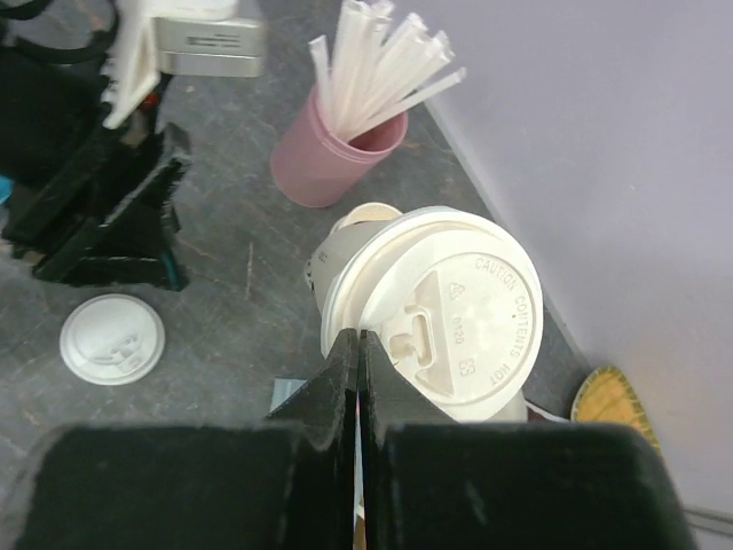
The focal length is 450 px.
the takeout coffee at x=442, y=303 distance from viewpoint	0.160 meters
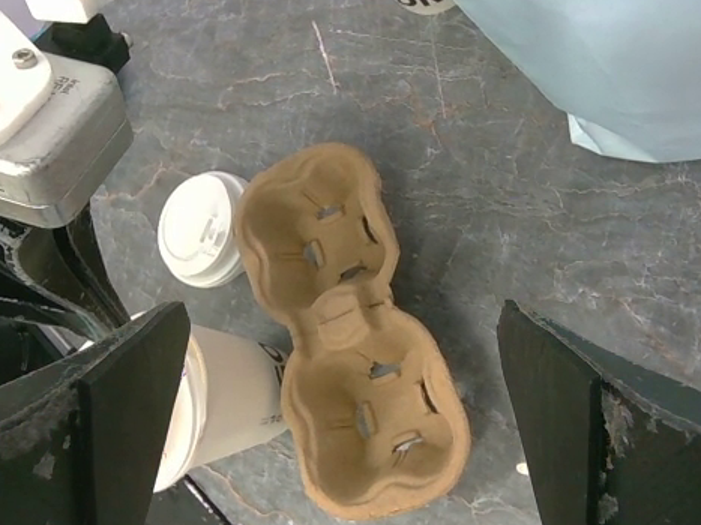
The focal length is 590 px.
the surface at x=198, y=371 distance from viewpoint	0.295 meters
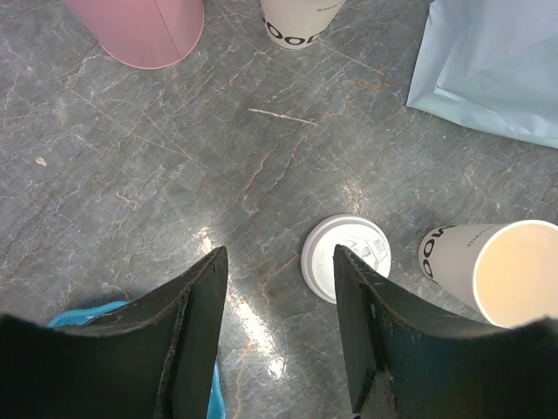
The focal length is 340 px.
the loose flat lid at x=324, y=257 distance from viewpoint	0.328 meters
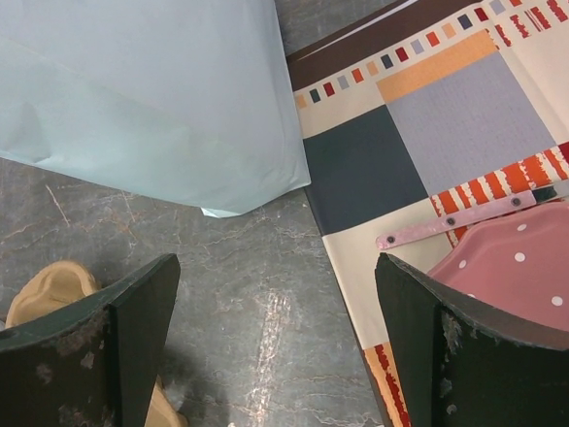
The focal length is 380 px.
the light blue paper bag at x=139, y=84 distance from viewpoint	0.162 meters
